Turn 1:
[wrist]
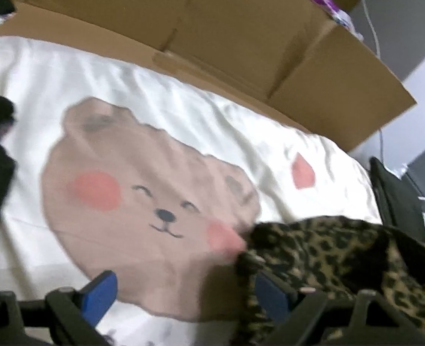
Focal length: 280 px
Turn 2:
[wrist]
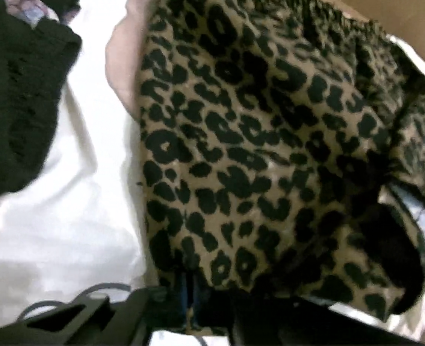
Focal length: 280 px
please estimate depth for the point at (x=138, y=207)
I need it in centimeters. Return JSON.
{"value_cm": 18.7}
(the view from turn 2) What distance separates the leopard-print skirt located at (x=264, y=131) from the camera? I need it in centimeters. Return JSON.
{"value_cm": 22.1}
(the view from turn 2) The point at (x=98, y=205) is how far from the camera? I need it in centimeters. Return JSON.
{"value_cm": 17.8}
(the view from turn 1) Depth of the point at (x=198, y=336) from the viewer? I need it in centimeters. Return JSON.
{"value_cm": 17.9}
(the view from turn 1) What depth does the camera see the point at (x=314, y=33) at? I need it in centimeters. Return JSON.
{"value_cm": 41.6}
